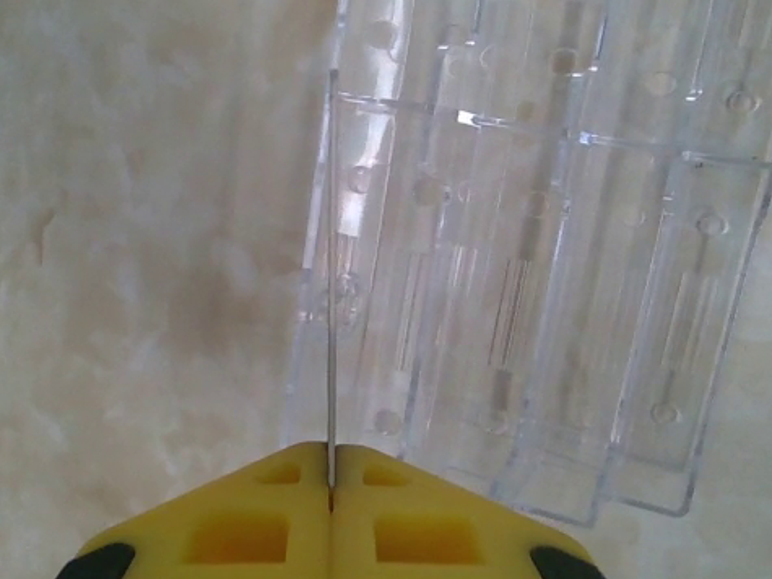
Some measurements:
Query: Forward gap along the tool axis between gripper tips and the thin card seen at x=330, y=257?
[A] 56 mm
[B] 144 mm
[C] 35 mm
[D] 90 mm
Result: [B] 144 mm
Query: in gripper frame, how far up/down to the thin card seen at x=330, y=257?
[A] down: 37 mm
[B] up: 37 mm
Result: [A] down: 37 mm
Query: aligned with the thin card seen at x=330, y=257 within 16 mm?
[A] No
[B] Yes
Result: [A] No
